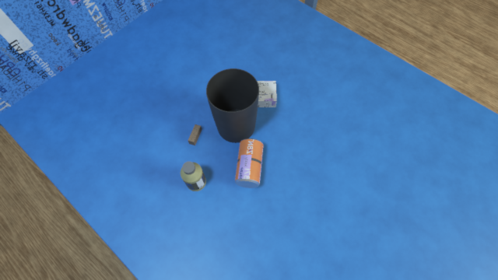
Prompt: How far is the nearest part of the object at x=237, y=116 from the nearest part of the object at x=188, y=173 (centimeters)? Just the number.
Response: 12

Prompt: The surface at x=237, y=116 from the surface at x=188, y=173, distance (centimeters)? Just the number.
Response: 18

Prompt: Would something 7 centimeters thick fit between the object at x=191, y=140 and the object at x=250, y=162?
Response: Yes

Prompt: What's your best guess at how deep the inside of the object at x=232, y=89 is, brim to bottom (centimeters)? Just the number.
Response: 18

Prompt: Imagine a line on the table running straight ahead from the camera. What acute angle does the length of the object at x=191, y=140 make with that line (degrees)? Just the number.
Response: 18

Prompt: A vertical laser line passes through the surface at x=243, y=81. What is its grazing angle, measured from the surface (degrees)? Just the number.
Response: 2

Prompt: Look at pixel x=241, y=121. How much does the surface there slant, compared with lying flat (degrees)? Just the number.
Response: 88

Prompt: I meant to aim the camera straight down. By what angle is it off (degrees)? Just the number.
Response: 26

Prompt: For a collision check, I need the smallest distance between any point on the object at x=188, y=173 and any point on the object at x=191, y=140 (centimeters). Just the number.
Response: 8

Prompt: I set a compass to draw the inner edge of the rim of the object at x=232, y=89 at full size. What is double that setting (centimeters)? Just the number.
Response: 13

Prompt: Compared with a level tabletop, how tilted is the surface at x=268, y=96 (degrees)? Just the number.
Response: 3

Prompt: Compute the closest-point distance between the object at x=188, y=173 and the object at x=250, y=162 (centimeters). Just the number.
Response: 8

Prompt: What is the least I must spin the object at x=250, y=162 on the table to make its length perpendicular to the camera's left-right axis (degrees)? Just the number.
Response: 7

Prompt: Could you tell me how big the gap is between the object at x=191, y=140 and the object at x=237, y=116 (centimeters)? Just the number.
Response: 4

